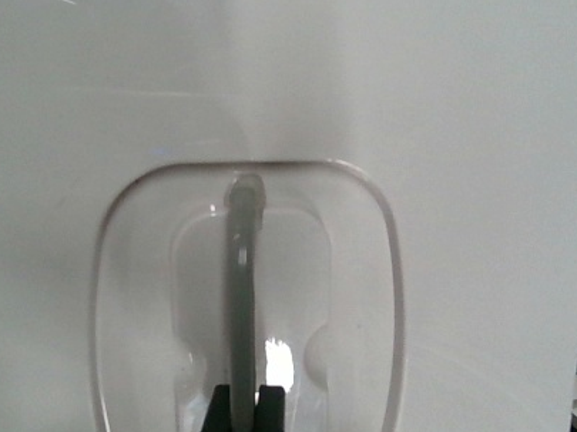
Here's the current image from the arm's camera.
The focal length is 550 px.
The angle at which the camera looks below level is 77°.
